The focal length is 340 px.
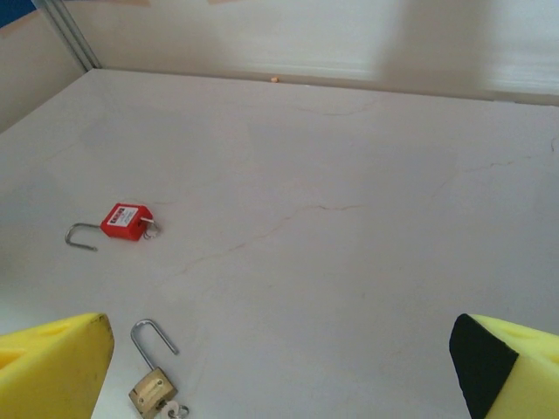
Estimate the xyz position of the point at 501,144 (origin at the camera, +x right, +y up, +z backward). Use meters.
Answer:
(0.251, 0.073, -0.381)

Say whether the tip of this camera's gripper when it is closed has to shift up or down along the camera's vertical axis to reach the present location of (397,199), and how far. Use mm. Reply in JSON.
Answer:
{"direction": "up", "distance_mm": 44}

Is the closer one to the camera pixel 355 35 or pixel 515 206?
pixel 515 206

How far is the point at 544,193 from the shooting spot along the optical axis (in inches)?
13.03

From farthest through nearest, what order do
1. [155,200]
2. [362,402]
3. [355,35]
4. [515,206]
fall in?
[355,35], [155,200], [515,206], [362,402]

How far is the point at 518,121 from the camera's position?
0.399 meters

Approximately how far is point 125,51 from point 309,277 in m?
0.662

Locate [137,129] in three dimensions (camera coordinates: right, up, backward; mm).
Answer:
(-229, 131, -559)

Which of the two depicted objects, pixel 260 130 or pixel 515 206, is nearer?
pixel 515 206

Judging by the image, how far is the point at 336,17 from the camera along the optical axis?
0.469 metres

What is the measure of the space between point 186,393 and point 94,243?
0.735ft

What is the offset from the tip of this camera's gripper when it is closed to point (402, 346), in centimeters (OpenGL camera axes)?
(9.6, -7.4, -17.3)

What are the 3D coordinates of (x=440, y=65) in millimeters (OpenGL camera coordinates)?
(216, 191, -452)

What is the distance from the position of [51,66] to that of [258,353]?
78.4cm

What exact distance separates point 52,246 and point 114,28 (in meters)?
0.493

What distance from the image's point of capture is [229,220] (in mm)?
389

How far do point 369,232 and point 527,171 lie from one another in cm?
17.8

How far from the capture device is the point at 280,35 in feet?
1.733

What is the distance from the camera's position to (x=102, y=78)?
0.725 meters

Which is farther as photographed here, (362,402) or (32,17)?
(32,17)

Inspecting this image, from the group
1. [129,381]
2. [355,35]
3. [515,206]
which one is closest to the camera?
[129,381]

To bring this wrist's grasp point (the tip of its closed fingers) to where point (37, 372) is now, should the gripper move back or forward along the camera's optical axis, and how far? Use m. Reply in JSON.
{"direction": "back", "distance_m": 0.026}

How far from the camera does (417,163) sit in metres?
0.388

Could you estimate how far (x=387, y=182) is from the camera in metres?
0.379

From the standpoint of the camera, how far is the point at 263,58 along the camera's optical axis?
1.881 ft

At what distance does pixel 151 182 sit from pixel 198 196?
8.5 centimetres

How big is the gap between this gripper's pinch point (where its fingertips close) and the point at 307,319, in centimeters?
21.3
